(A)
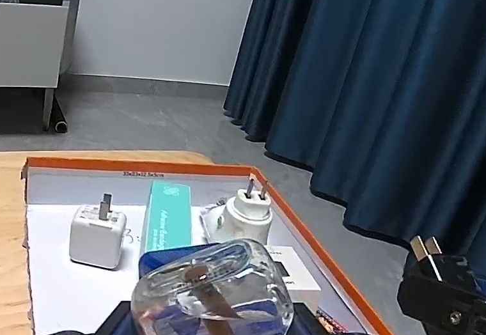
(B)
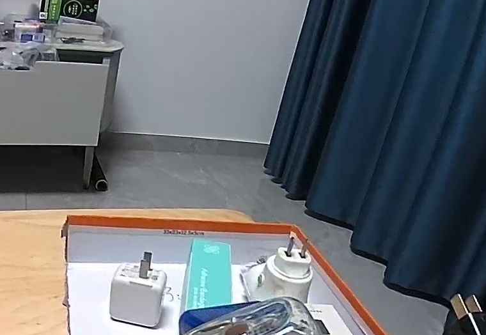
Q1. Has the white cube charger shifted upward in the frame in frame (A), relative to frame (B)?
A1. yes

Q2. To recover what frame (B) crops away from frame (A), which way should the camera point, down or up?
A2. down

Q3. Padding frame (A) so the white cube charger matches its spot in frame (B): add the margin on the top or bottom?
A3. top

